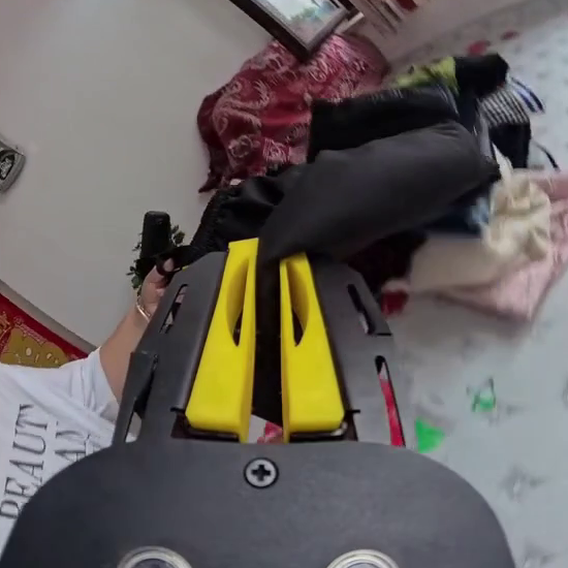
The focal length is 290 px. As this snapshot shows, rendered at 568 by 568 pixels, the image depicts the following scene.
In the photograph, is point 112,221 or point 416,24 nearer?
point 416,24

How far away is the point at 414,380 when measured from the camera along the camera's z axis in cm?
50.4

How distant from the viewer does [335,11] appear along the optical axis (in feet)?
4.810

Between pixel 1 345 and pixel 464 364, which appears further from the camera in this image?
pixel 1 345

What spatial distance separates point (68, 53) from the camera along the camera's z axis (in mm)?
1180

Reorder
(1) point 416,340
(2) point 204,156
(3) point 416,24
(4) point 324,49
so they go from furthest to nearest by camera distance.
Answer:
(2) point 204,156, (4) point 324,49, (3) point 416,24, (1) point 416,340

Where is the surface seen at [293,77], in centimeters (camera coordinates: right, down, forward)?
(9.1, -126.2, 151.0)

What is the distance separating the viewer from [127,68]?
1.410 metres

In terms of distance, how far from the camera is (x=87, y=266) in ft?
5.412

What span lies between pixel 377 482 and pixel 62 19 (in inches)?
102.64

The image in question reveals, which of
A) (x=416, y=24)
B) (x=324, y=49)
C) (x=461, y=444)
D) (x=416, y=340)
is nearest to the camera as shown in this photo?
(x=461, y=444)

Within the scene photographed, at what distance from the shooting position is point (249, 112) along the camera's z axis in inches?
58.28

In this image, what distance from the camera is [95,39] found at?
123.4 centimetres

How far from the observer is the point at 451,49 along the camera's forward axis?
45.02 inches

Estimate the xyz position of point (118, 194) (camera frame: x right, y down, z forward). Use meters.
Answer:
(-1.086, -0.569, 1.637)

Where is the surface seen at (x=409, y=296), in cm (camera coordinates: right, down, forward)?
(28.4, 3.4, 63.0)

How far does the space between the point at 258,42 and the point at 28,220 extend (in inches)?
83.46

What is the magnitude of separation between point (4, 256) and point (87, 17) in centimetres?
180.1

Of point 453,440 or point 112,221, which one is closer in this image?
point 453,440

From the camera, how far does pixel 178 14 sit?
141.5 centimetres

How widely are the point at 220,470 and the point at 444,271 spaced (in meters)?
0.572

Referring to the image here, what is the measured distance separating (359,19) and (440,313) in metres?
1.919

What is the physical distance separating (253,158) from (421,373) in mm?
1448
